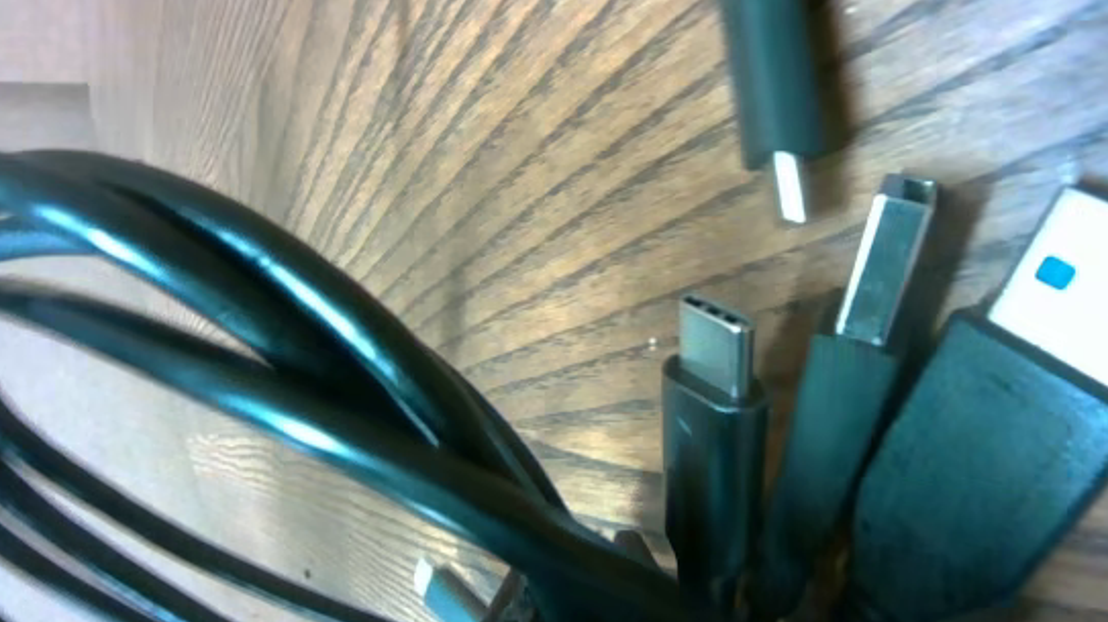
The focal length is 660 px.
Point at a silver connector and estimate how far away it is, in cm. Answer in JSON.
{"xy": [902, 209], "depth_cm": 6.1}
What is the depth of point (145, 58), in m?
0.374
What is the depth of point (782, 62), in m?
0.067
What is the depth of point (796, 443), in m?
0.071
